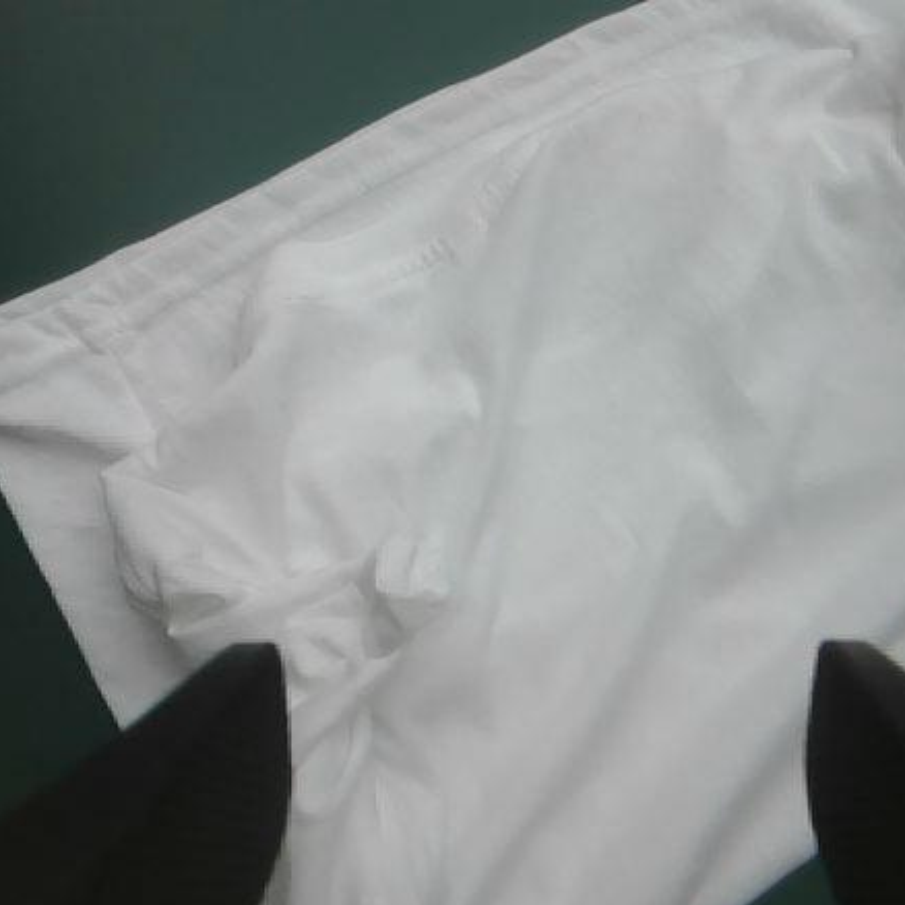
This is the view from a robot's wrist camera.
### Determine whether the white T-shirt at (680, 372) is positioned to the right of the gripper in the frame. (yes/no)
Yes

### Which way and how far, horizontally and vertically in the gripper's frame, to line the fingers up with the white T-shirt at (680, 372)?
51 mm to the right, 40 mm down.

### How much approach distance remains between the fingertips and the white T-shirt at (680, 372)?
Approximately 270 mm.

